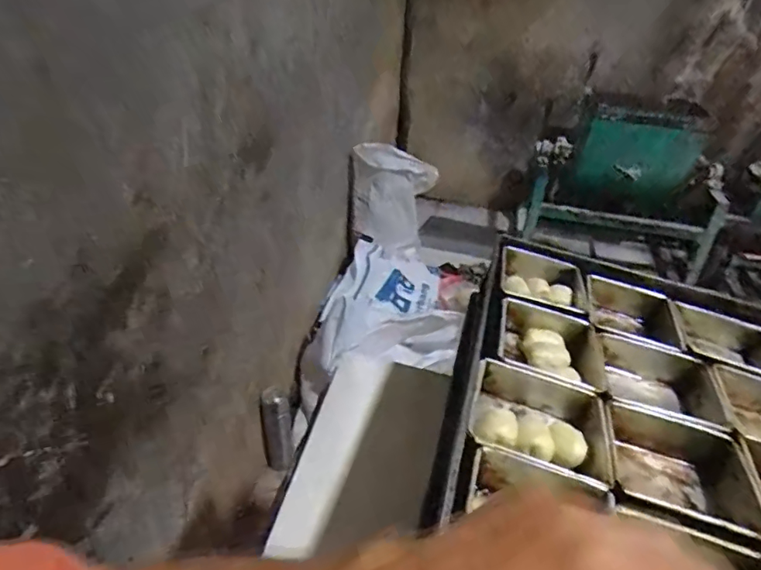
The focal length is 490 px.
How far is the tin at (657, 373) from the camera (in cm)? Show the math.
Edge pixels: (600, 334), (729, 424)
True size ≈ 15.7 cm
Size in the image = √((729 - 600)² + (424 - 334)²) = 157 px
Depth = focal length · true size / size in the image = 490 · 15.7 / 157 = 49.0 cm
